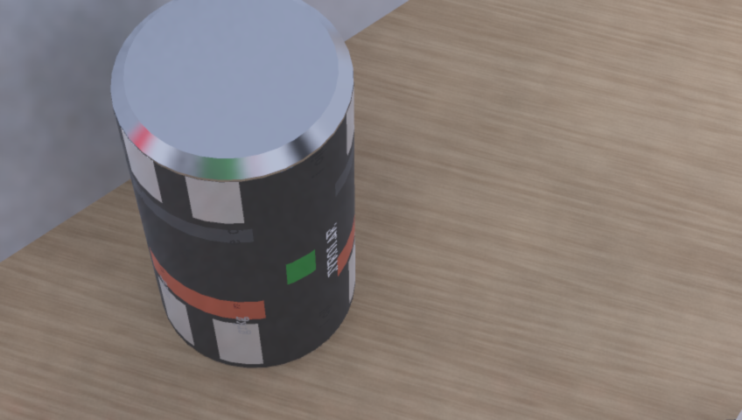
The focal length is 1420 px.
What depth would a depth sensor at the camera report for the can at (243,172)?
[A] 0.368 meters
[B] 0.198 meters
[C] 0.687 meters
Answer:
A
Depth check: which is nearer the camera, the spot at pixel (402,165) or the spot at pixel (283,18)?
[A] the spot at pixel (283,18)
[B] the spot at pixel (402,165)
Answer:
A
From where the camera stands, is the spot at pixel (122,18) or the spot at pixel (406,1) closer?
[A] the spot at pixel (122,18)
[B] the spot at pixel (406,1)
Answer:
A
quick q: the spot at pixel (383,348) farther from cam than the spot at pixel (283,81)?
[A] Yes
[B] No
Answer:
A
